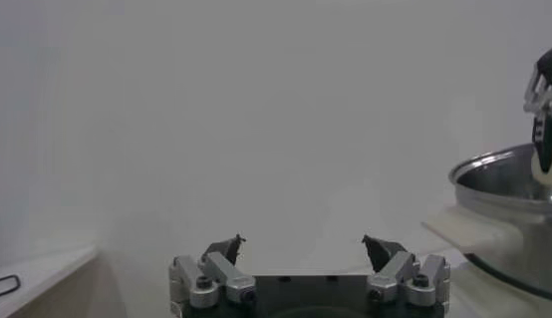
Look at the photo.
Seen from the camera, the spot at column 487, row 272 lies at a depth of 277 mm.
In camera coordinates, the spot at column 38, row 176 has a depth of 659 mm.
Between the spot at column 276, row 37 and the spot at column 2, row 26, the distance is 503 mm.
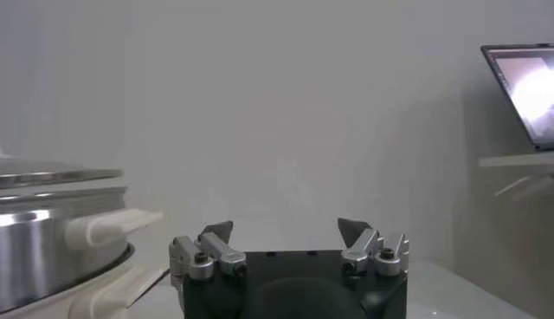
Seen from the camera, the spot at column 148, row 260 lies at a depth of 584 mm.
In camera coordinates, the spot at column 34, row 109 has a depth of 569 mm.
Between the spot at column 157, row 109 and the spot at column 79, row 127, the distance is 160 mm.
